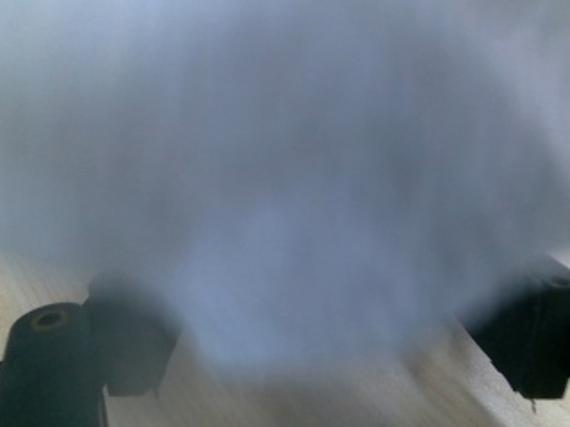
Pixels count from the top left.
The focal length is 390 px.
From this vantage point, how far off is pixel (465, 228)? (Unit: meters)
0.09 meters
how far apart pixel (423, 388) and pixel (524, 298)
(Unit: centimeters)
4 centimeters
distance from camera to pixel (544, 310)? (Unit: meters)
0.07 meters
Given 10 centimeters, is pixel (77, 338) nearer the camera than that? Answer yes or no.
yes
